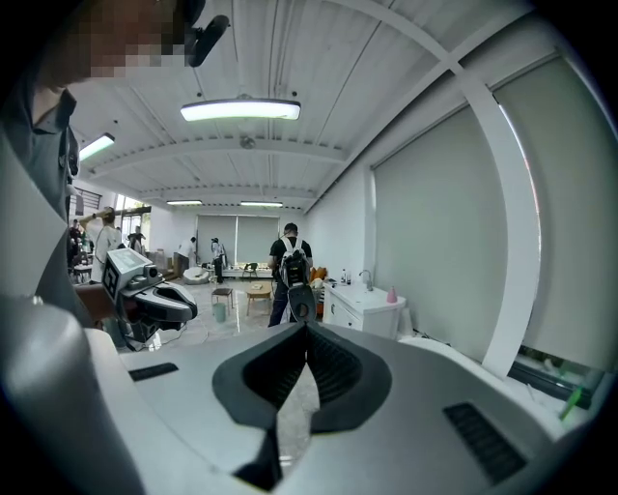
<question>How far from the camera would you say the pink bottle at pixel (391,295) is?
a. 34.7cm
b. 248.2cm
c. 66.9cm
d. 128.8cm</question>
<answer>d.</answer>
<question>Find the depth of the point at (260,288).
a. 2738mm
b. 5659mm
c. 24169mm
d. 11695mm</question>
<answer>a.</answer>
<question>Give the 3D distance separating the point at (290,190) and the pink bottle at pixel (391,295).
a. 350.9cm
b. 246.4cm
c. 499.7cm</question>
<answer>a.</answer>
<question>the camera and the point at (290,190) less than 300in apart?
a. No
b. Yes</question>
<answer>b.</answer>
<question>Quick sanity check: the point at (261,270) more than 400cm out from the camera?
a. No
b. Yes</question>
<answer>b.</answer>
